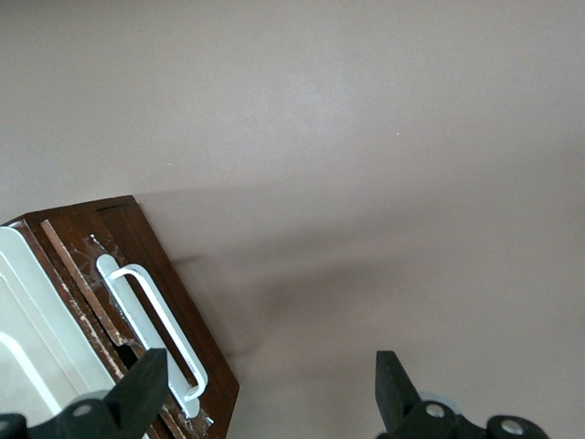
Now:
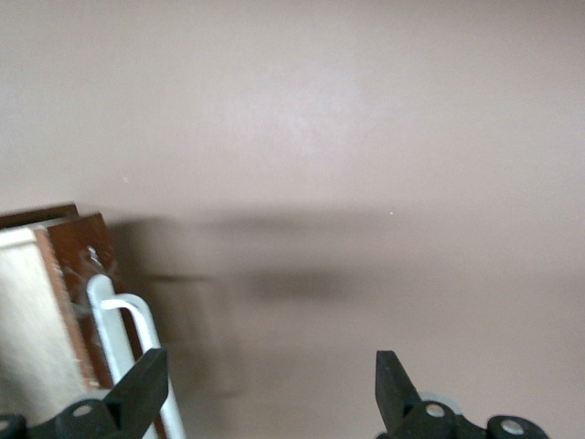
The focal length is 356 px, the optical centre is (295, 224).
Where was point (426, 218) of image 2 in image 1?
[435, 125]
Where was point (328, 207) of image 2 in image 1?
[346, 137]
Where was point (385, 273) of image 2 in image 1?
[411, 185]
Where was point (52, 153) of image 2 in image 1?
[105, 151]
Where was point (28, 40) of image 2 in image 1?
[68, 61]
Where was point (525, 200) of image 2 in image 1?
[521, 86]
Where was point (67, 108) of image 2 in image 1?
[109, 109]
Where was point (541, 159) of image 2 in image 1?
[527, 44]
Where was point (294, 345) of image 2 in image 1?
[346, 270]
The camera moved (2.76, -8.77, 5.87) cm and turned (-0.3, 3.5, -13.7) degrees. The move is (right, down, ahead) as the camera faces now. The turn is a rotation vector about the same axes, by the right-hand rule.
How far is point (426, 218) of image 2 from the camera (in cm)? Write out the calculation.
Match in image 1: (435, 125)
Lens distortion: small
With the camera's turn undone = (435, 125) rotated by (0.3, -3.5, 13.7) degrees = (430, 158)
Shift in y = 158 − 218 = -60 px
Pixels from centre = 158 − 224 = -66 px
Depth = (focal length × move down − pixels from centre × move ahead) / shift = (356 × (-8.77) − (-66) × 5.87) / (-60) = (-3122.12 − (-387.42)) / (-60) = -2734.7 / (-60) = 45.6 cm
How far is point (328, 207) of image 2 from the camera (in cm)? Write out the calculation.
Match in image 1: (346, 137)
Lens distortion: small
With the camera's turn undone = (346, 137) rotated by (0.3, -3.5, 13.7) degrees = (343, 148)
Shift in y = 148 − 207 = -59 px
Pixels from centre = 148 − 224 = -76 px
Depth = (focal length × move down − pixels from centre × move ahead) / shift = (356 × (-8.77) − (-76) × 5.87) / (-59) = (-3122.12 − (-446.12)) / (-59) = -2676 / (-59) = 45.4 cm
